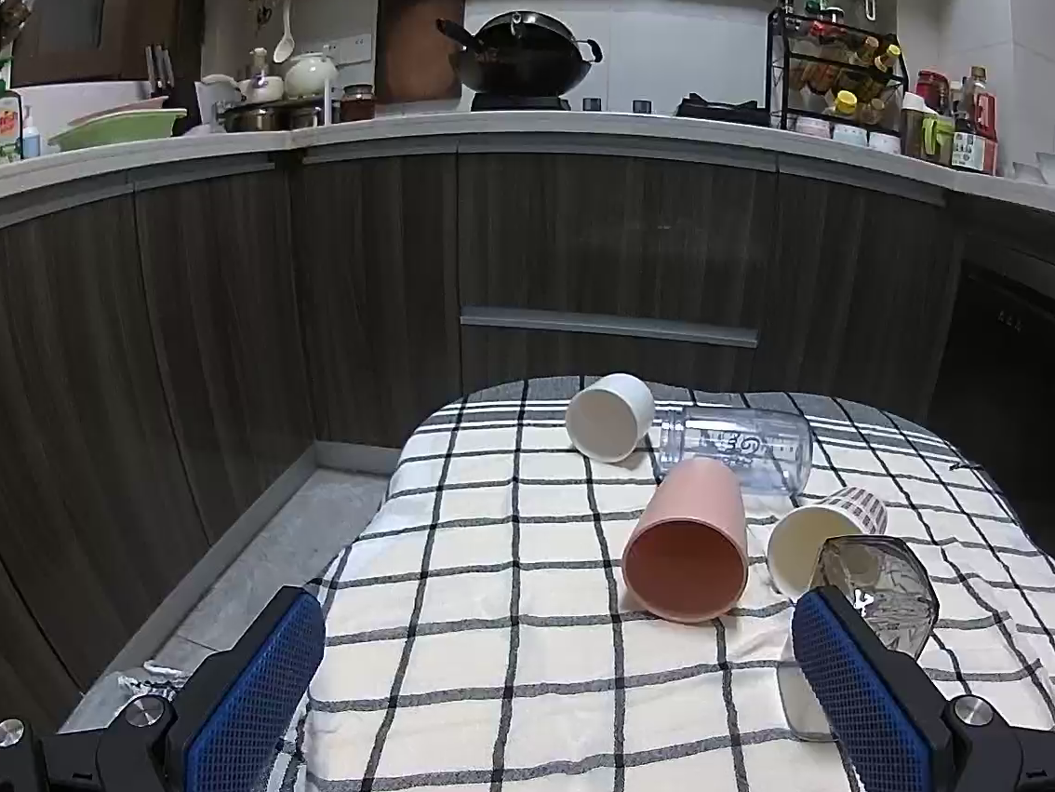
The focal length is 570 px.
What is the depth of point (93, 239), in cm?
57.8
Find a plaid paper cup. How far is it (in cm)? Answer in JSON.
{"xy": [794, 548], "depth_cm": 34.1}
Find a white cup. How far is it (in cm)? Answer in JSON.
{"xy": [609, 417], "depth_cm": 49.0}
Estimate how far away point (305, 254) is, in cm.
112.0
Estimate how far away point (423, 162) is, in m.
1.003
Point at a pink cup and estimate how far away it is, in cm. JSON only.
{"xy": [687, 543], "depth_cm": 34.5}
